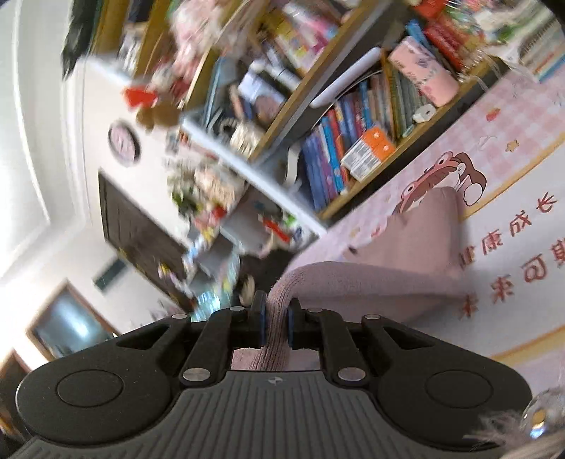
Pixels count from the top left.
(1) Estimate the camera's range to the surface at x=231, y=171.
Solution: 88.0 centimeters.
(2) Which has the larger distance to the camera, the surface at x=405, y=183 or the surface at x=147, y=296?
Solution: The surface at x=147, y=296.
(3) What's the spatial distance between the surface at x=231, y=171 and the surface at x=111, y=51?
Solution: 73.1 centimeters.
